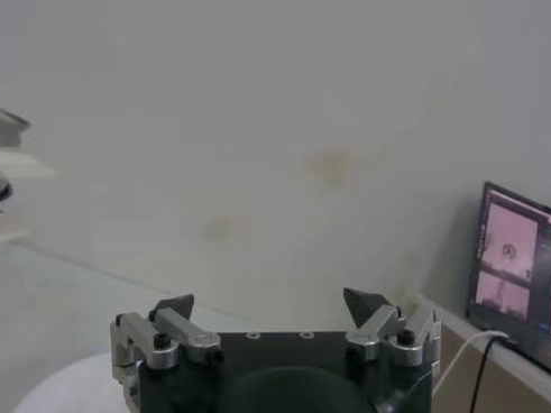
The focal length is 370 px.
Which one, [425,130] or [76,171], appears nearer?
[76,171]

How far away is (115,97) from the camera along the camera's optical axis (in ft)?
1.987

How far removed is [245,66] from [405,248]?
0.448 m

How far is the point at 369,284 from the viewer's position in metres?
0.718

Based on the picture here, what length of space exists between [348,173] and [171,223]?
33.2 centimetres

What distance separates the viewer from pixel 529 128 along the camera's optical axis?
2.416 ft

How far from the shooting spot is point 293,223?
0.679 meters

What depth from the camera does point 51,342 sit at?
39.4cm

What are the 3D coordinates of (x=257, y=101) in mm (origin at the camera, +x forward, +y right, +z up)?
(643, -32, 181)

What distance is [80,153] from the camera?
0.603m

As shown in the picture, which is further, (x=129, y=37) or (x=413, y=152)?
(x=413, y=152)

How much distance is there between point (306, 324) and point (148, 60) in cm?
55.2

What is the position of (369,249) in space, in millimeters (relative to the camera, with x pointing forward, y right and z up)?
(710, 177, -82)

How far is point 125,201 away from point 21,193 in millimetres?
169

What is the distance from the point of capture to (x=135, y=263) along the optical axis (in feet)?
2.083

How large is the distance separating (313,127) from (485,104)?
1.094ft

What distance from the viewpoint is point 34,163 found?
0.312 metres

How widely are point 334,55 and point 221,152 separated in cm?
26.1

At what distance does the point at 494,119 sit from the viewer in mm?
722

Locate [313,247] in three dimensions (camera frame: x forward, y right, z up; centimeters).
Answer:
(69.0, 6.9, -7.6)

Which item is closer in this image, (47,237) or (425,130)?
(47,237)
